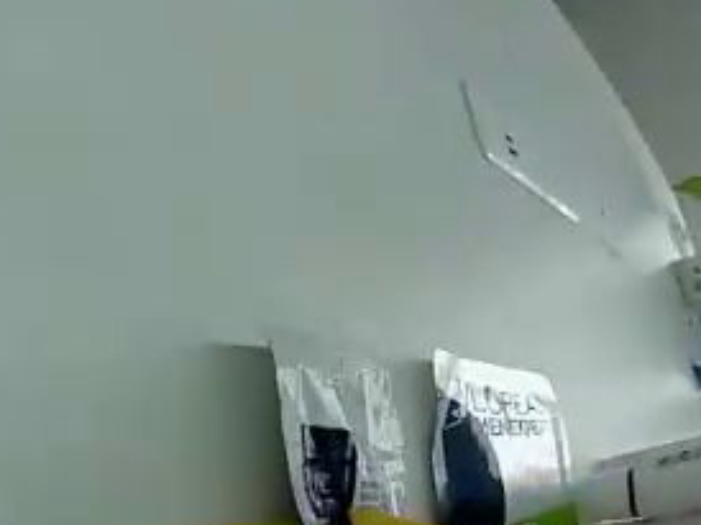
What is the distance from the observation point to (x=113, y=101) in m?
0.122

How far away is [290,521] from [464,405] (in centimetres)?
8.7

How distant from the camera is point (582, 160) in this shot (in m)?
0.491

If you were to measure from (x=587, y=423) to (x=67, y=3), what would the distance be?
1.023ft

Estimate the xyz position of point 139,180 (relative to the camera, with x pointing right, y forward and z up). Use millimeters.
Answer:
(-50, 121, 20)

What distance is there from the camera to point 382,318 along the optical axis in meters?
0.172

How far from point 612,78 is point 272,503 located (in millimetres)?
2822

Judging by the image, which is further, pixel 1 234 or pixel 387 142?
pixel 387 142

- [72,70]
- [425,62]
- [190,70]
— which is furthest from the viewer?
[425,62]

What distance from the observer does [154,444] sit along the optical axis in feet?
0.337

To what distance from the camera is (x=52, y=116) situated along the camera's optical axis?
108 millimetres

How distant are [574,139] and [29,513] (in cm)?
52.6

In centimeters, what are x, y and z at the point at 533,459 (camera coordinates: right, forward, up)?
(7.7, 20.7, -8.2)

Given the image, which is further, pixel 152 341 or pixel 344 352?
pixel 344 352

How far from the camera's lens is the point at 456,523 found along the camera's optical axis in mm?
159

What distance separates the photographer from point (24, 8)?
10.8 centimetres

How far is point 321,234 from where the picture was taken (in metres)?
0.164

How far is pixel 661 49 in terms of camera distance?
2.221m

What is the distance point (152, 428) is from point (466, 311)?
0.142 m

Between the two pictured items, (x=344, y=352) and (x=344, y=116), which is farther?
(x=344, y=116)

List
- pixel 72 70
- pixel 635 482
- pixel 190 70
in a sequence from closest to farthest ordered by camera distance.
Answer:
pixel 72 70 → pixel 190 70 → pixel 635 482

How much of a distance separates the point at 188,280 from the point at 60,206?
0.035 m

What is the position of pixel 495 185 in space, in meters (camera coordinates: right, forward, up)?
(0.078, 0.284, 0.041)
